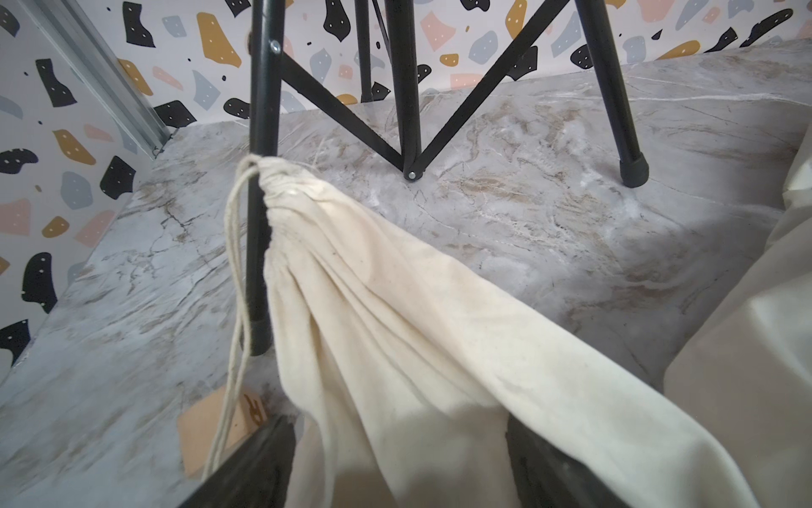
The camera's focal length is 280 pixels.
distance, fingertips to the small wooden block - 114 millimetres
